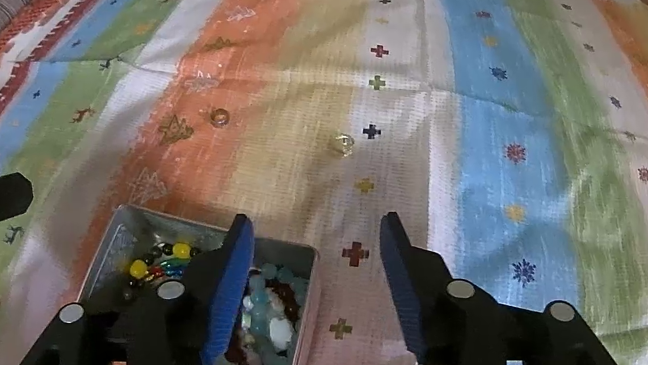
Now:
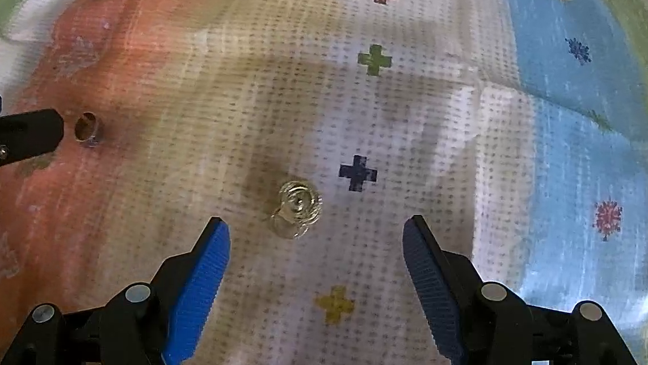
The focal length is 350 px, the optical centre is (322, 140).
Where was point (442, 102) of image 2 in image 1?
[410, 99]
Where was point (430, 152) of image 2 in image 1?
[406, 120]
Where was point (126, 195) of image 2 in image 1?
[249, 146]
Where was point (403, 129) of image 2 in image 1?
[392, 111]
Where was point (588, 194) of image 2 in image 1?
[499, 140]
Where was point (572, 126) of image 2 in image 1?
[486, 108]
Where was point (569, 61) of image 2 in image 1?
[490, 78]
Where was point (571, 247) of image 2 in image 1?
[490, 164]
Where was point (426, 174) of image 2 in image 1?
[405, 130]
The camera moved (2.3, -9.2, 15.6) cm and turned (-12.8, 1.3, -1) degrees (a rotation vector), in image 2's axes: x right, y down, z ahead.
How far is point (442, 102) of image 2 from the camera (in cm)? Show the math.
In image 1: (410, 99)
Lens distortion: small
Without the rotation = (410, 99) rotated by (12.8, -1.3, 1) degrees = (407, 18)
Shift in y = 18 − 102 = -84 px
Pixels from centre = 18 − 140 = -122 px
Depth = (focal length × move down − pixels from centre × move ahead) / shift = (350 × (-9.2) − (-122) × 15.6) / (-84) = (-3220 − (-1903.2)) / (-84) = -1316.8 / (-84) = 15.7 cm
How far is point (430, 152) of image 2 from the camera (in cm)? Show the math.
In image 1: (406, 120)
Lens distortion: small
Without the rotation = (406, 120) rotated by (12.8, -1.3, 1) degrees = (402, 41)
Shift in y = 41 − 152 = -111 px
Pixels from centre = 41 − 140 = -99 px
Depth = (focal length × move down − pixels from centre × move ahead) / shift = (350 × (-9.2) − (-99) × 15.6) / (-111) = (-3220 − (-1544.4)) / (-111) = -1675.6 / (-111) = 15.1 cm
